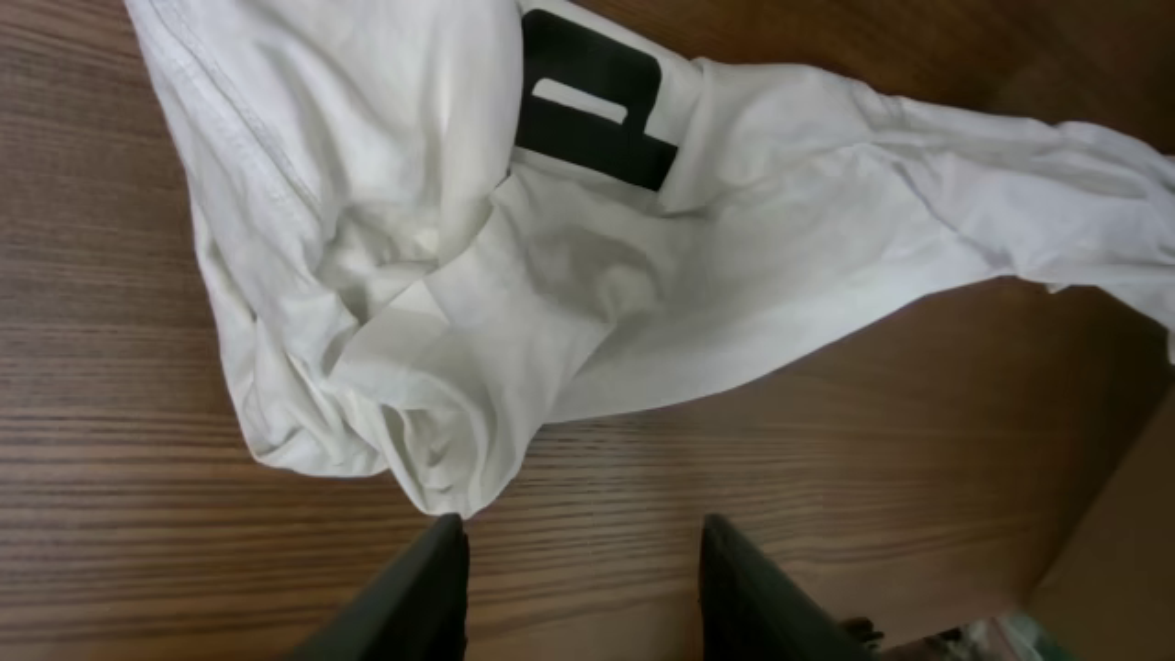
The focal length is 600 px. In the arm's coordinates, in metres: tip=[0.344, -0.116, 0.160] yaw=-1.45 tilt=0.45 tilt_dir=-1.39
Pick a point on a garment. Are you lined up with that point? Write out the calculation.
Garment: pixel (548, 223)
Spot straight below the gripper: (409, 269)
Offset right in the picture: about 0.058 m
Offset up in the picture: about 0.009 m
Picture right, in the arm's axes = (cos(yaw), sin(yaw)) = (cos(-1.45), sin(-1.45)) = (0.121, -0.993)
Picture up, in the arm's axes = (-sin(yaw), cos(yaw)) = (0.993, 0.121)
Move = offset right * picture right + offset up * picture up = 0.058 * (0.121, -0.993) + 0.009 * (0.993, 0.121) = (0.016, -0.057) m
Goal = tip + move = (0.344, -0.116) + (0.016, -0.057) = (0.360, -0.173) m
Length of the move = sqrt(0.016^2 + (-0.057)^2) = 0.059 m
Lined up (within 0.02 m)? 0.059 >= 0.02, so no
